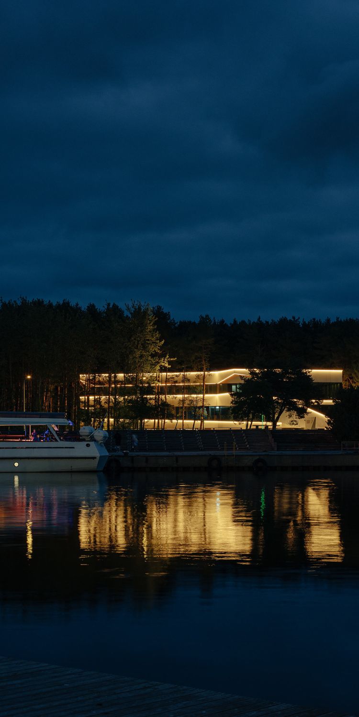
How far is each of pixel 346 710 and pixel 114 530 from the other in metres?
21.3

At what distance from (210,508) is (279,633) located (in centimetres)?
2477

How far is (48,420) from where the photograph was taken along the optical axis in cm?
6775

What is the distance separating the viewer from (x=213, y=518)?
120 feet

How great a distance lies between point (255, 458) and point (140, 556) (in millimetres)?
49931

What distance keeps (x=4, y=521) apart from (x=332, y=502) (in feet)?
63.3

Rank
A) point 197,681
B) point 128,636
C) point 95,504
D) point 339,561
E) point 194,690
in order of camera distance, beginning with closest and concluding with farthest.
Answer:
point 194,690
point 197,681
point 128,636
point 339,561
point 95,504

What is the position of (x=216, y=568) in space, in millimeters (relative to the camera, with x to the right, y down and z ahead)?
(1104, 6326, 23344)

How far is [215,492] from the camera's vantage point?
2026 inches

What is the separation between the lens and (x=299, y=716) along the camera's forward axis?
388 inches

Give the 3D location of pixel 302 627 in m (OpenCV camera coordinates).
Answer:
(2.70, 5.90, 16.97)

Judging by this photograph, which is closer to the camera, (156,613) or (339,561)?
(156,613)

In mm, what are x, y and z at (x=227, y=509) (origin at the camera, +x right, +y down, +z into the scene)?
(2504, 7965, 40719)

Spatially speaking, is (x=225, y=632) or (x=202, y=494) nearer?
(x=225, y=632)

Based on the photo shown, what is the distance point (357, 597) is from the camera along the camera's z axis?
19562mm

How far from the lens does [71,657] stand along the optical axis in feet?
47.4

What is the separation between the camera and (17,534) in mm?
30953

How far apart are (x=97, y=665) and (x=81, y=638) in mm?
1641

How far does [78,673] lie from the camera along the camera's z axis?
11469mm

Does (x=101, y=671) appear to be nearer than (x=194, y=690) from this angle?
No

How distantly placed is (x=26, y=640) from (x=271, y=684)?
508 centimetres

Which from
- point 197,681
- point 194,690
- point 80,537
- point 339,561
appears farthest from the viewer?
point 80,537

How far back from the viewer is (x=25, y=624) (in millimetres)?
16641
